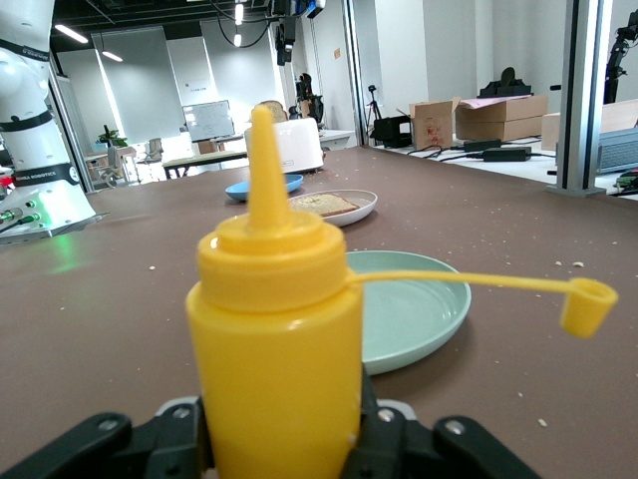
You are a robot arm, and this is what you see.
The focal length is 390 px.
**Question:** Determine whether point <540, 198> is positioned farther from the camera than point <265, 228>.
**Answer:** Yes

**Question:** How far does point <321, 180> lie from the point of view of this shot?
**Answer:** 41.4 in

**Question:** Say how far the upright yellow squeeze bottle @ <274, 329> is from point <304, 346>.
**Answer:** 0.3 in

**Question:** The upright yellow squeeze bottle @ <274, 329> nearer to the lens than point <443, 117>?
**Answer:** Yes

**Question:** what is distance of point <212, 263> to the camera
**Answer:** 3.4 in

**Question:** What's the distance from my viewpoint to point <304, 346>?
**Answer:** 3.4 in

